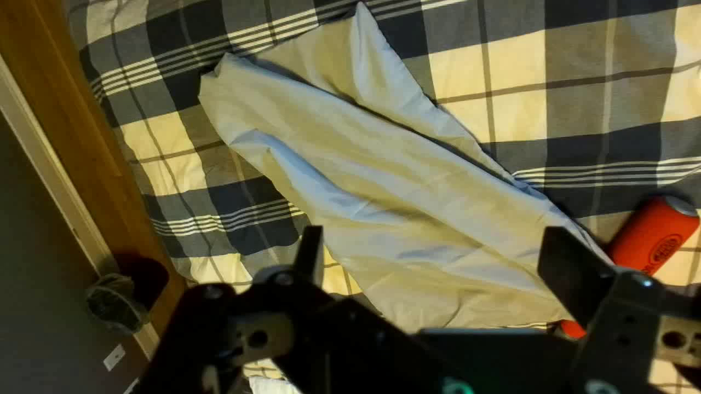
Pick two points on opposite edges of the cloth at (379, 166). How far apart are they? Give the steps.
True size ≈ 68.7 cm
Endpoints: (267, 50), (531, 322)
Size in pixels = √((531 − 267)² + (322 − 50)²) = 379 px
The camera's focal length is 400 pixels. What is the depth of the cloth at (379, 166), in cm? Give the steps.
Distance = focal length × true size ÷ size in pixels = 400 × 68.7 ÷ 379 = 72.5 cm
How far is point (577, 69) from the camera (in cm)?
55.9
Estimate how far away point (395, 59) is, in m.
0.599
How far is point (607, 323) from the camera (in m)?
0.089
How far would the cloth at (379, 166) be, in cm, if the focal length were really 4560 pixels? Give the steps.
Distance = focal length × true size ÷ size in pixels = 4560 × 68.7 ÷ 379 = 826.6 cm
